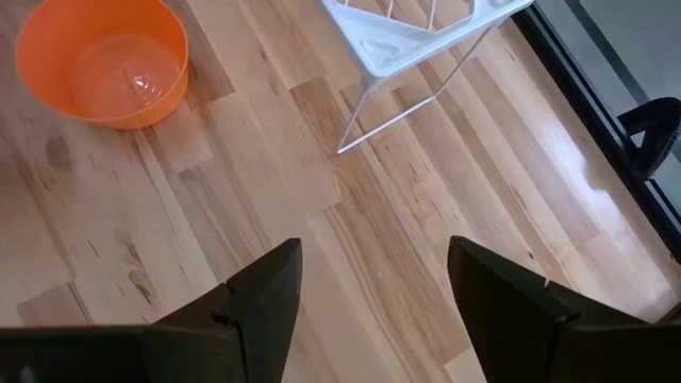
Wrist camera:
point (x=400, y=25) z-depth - 7.2 inches
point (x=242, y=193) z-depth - 11.9 inches
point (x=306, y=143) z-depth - 12.7 inches
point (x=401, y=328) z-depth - 11.8 inches
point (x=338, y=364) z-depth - 11.2 inches
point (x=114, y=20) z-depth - 11.7 inches
